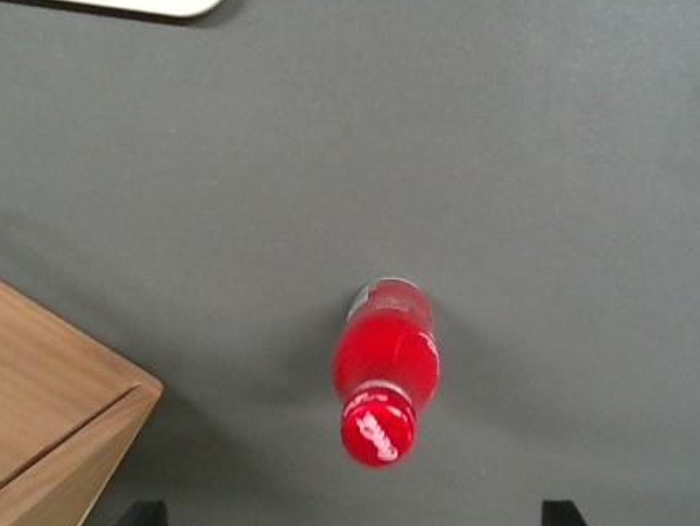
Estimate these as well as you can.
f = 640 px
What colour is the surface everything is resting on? Plain grey
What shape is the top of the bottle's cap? The top of the cap is round.
From the camera, how far is the coke bottle located at [383, 370]? No need to be exact. ~10 inches
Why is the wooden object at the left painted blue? It isn't blue; it has a light brown wood finish.
